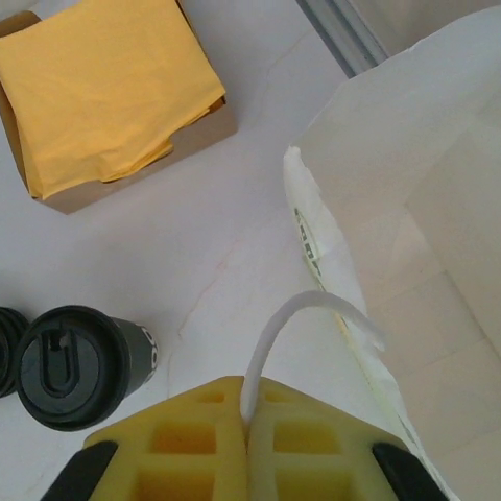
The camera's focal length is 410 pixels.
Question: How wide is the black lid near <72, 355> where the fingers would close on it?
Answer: 8.0 centimeters

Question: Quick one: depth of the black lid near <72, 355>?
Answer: 28.3 centimeters

